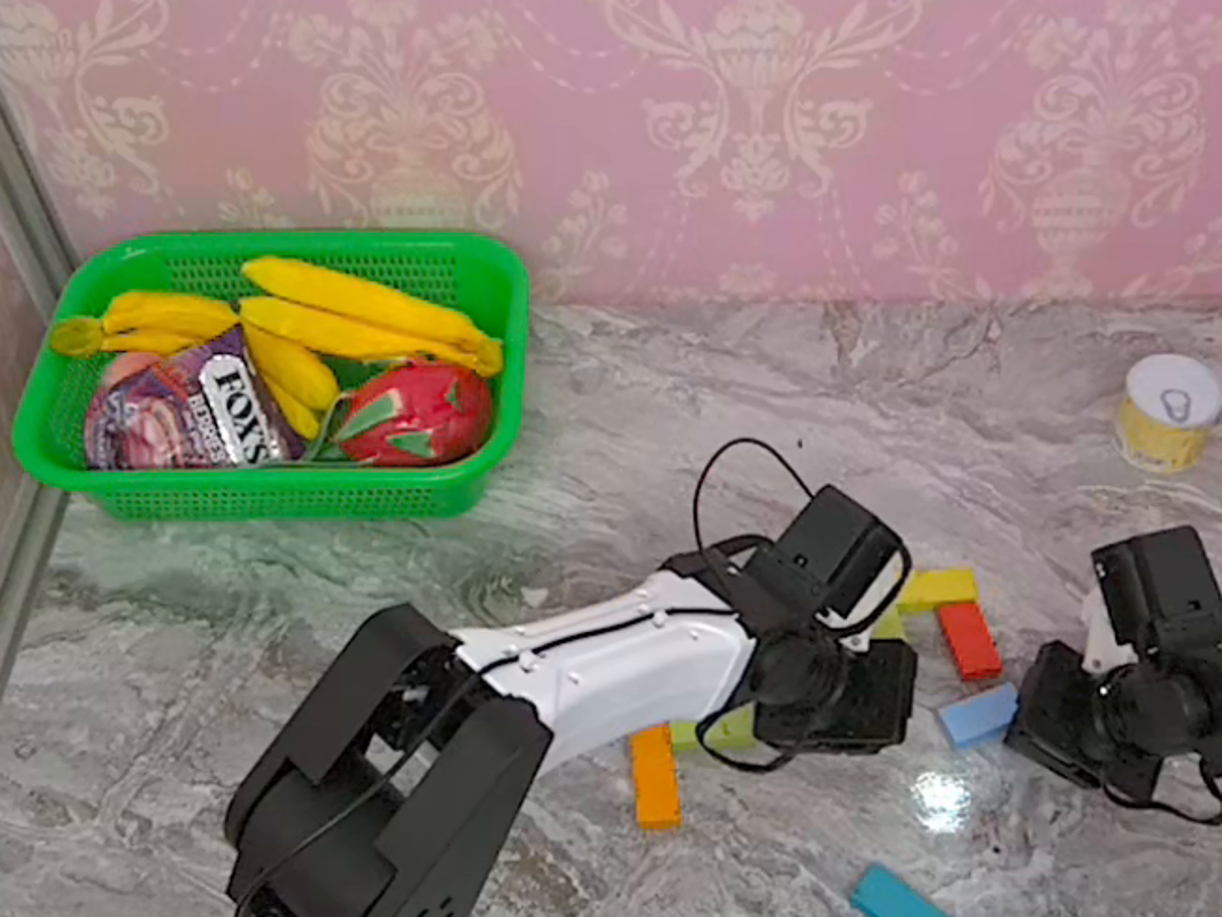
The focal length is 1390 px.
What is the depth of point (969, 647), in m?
1.02
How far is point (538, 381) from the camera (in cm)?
120.1
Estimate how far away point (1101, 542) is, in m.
1.09
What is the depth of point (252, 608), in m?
1.05
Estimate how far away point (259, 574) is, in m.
1.07
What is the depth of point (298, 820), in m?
0.55
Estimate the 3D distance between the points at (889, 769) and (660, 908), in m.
0.18
